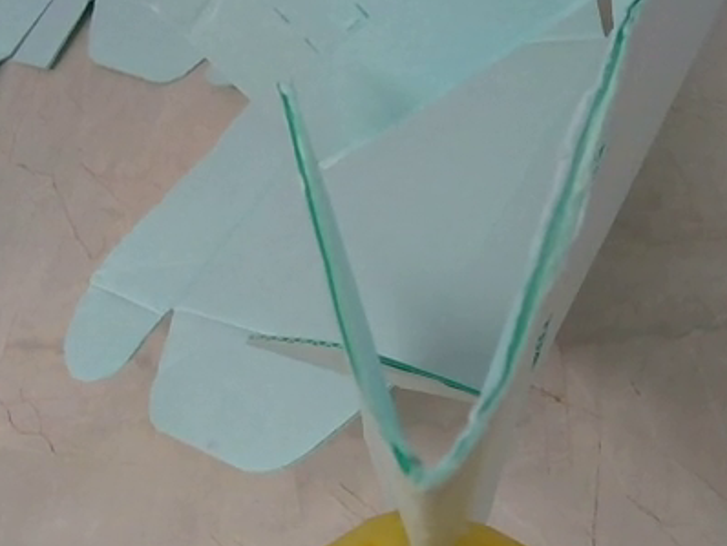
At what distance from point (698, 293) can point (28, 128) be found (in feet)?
1.069

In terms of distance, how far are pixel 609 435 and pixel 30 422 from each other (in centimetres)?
22.3

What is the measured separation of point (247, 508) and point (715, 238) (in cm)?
17.7

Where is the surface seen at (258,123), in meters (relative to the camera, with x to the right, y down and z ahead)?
(-0.039, -0.057, 0.278)

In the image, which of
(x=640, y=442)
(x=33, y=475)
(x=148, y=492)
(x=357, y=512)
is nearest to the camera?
(x=640, y=442)

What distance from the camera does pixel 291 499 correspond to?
237mm

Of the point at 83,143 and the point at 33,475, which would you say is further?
the point at 83,143

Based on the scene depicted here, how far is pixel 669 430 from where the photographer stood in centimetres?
20.2

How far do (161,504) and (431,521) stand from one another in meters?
0.205

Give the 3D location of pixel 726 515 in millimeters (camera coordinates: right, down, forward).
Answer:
(99, 67, 187)

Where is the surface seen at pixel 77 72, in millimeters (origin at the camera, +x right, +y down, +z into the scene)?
(-146, -103, 381)

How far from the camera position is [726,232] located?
8.66 inches

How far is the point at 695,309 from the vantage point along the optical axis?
214mm

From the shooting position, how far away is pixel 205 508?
0.248m

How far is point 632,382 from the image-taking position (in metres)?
0.212

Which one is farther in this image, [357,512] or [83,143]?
[83,143]

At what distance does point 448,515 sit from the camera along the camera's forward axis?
0.076m

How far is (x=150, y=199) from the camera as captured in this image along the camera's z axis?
0.322m

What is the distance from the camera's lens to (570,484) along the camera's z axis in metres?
0.206

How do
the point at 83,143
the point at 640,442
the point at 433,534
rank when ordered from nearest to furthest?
1. the point at 433,534
2. the point at 640,442
3. the point at 83,143

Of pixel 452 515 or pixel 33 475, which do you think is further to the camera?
pixel 33 475

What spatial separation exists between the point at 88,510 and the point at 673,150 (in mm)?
244

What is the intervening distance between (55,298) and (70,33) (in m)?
0.159
